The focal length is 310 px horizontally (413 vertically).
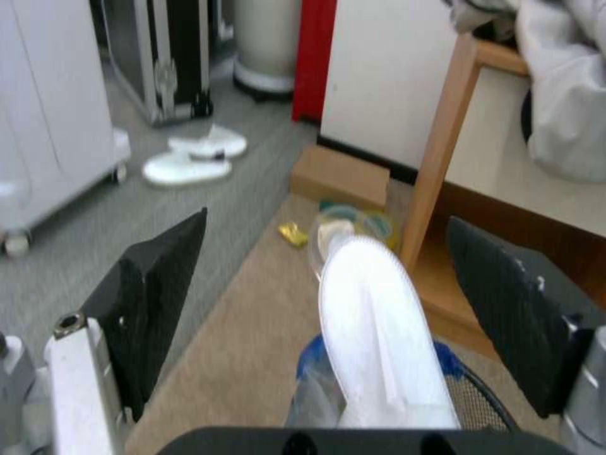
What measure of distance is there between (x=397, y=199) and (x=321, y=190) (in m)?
0.260

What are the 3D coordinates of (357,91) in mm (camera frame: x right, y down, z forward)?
(186, -345, 1029)

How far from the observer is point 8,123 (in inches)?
23.13

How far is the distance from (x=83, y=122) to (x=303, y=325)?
635 millimetres

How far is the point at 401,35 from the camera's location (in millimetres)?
910

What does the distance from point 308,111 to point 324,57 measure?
0.181 metres

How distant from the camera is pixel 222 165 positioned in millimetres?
991

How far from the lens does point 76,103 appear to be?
2.297ft

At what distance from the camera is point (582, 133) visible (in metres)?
0.353

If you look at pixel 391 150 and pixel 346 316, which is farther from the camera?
pixel 391 150

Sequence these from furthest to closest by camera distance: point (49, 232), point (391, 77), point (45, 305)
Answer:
point (391, 77), point (49, 232), point (45, 305)

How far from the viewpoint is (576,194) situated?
45.2 centimetres

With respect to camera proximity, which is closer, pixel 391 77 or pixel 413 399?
pixel 413 399

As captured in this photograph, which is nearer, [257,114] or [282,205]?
[282,205]

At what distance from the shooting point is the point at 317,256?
2.482ft

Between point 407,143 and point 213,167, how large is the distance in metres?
0.646

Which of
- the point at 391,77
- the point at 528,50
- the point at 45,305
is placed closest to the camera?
the point at 528,50

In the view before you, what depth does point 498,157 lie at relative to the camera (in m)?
0.470

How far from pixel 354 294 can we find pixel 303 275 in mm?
439

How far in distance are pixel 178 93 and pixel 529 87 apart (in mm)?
1065

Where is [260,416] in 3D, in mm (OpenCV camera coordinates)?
(-71, 240, 521)

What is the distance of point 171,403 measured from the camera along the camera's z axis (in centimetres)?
51.6

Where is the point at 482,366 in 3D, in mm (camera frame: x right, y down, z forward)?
(382, 219, 645)
